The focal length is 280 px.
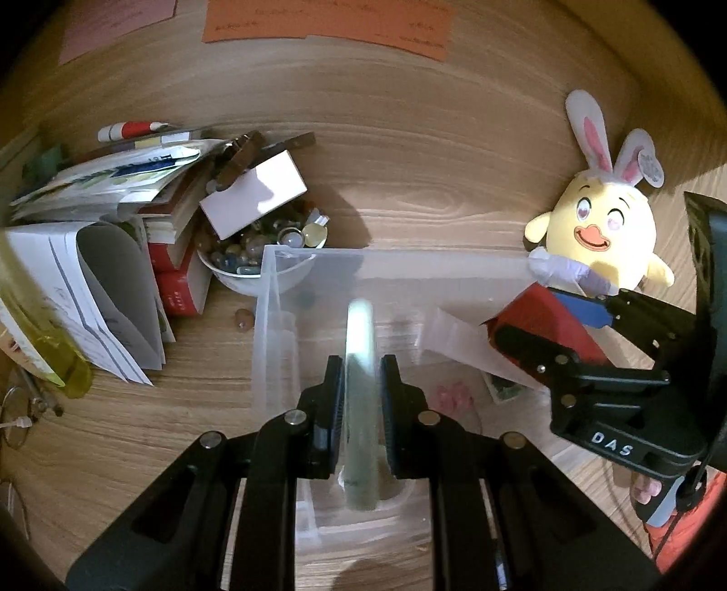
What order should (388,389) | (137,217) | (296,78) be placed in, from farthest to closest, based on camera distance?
(296,78) > (137,217) > (388,389)

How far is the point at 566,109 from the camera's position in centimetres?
21.0

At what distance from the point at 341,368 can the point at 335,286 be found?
88 millimetres

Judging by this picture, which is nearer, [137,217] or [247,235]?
[137,217]

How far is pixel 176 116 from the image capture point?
16.5cm

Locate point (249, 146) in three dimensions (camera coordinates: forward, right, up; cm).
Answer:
(15.8, -7.6, 9.9)

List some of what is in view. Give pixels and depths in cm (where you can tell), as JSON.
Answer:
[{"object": "orange sheet", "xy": [327, 22]}, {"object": "small white carton", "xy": [255, 195], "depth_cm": 17.2}, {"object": "pale tube", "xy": [359, 345], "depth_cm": 12.4}]

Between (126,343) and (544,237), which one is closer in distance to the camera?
(126,343)

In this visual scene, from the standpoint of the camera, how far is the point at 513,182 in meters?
0.287

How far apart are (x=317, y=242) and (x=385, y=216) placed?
107mm

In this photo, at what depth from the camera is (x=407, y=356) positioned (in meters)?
0.212

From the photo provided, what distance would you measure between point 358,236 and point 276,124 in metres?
0.148

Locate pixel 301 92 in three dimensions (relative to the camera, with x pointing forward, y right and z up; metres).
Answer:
(0.185, -0.051, 0.168)

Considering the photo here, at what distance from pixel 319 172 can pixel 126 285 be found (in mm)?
191

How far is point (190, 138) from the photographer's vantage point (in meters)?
0.151

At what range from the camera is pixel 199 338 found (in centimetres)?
19.5

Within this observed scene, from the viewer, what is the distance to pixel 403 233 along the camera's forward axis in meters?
0.314

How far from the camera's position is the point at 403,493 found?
5.45 inches
